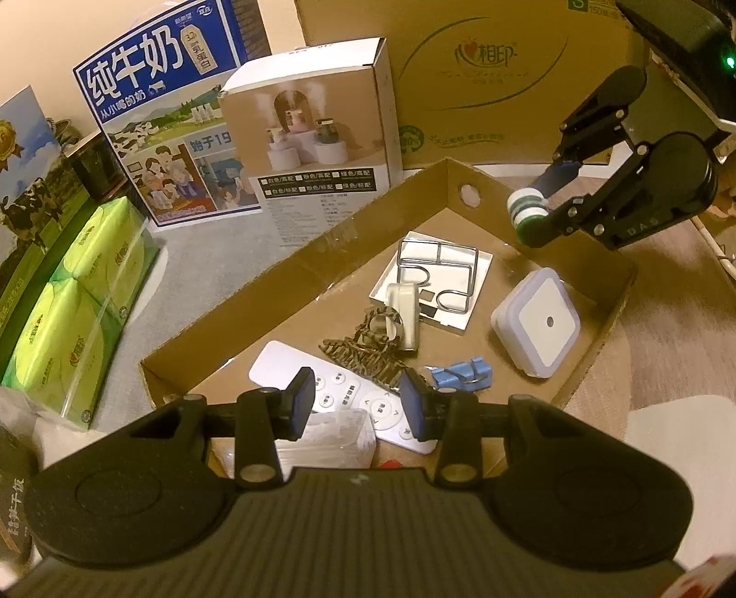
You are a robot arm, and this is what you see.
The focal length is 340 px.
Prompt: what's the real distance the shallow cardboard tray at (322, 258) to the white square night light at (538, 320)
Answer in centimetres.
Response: 17.4 cm

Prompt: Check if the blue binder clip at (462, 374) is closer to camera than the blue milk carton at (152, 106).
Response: yes

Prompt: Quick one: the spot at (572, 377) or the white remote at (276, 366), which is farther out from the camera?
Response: the white remote at (276, 366)

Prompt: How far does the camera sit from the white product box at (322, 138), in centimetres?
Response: 25.4 cm

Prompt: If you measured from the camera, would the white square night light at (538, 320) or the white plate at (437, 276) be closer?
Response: the white square night light

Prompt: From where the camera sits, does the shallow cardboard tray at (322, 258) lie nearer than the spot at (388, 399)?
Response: no

